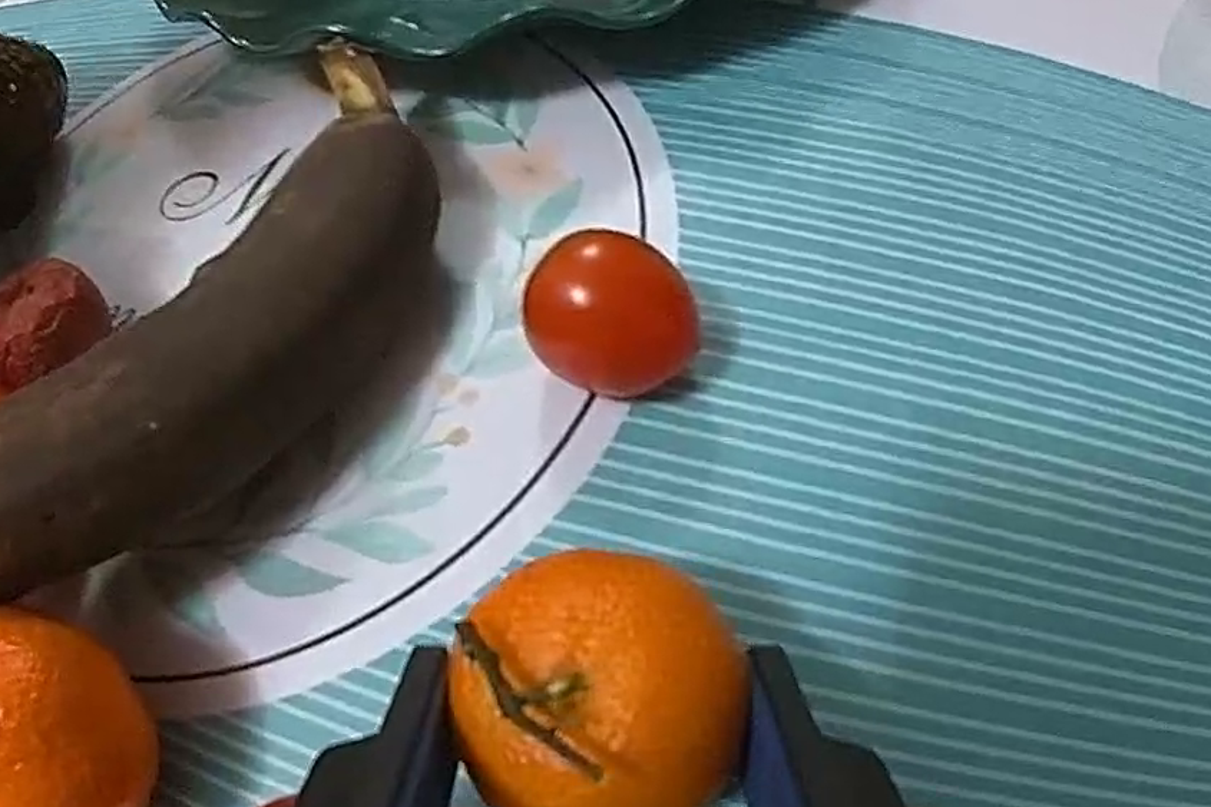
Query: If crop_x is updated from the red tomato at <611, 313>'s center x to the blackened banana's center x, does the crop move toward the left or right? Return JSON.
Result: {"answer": "left"}
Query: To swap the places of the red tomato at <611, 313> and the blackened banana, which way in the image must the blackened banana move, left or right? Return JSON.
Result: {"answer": "right"}
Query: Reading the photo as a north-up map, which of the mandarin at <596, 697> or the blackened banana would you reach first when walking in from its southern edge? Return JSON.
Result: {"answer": "the mandarin"}
